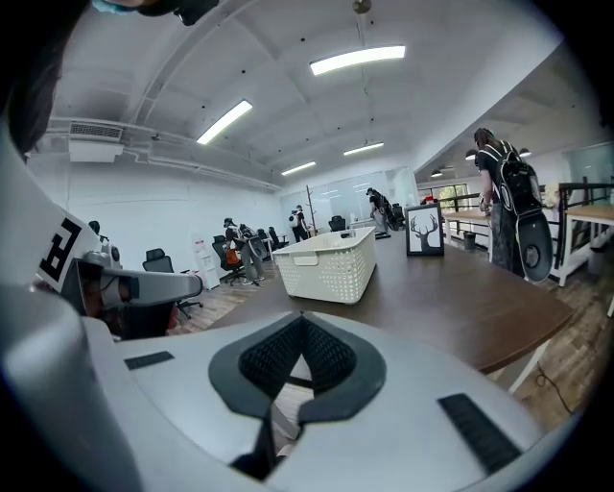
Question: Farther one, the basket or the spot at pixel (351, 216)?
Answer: The spot at pixel (351, 216)

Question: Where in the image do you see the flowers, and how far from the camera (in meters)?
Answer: Flowers not visible

